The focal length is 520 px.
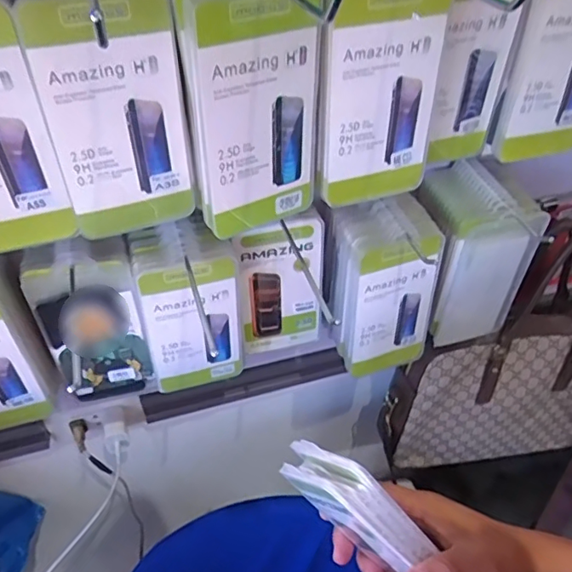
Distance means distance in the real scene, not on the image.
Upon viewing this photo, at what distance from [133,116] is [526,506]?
0.988 meters

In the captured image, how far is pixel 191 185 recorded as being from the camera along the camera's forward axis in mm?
405

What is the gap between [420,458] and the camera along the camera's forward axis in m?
0.845

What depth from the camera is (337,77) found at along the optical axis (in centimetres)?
36.5

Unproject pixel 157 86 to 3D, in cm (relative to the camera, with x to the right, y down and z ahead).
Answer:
(-8.5, -13.2, 34.8)

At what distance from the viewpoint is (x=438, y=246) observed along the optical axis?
49.1 centimetres

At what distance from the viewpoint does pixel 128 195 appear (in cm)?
38.7

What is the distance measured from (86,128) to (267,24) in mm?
134

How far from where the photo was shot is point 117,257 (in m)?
0.453

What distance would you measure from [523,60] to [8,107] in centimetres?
39.2

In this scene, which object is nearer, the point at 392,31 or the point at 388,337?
the point at 392,31

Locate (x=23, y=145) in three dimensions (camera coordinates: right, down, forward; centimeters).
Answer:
(-17.2, -9.2, 34.4)

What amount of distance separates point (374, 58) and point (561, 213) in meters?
0.410

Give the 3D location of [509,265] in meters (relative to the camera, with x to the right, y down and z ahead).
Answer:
(0.234, -0.021, 0.549)

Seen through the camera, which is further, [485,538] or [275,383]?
[275,383]

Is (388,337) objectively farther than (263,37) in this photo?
Yes

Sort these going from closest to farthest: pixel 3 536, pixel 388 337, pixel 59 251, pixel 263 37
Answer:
1. pixel 263 37
2. pixel 59 251
3. pixel 388 337
4. pixel 3 536

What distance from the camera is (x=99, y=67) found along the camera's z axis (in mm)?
324

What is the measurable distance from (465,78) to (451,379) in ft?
1.325

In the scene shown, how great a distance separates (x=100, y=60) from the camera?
321 mm

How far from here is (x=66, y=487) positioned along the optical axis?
812mm

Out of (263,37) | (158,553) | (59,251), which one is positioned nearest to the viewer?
(263,37)

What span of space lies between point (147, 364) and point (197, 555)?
0.301 m
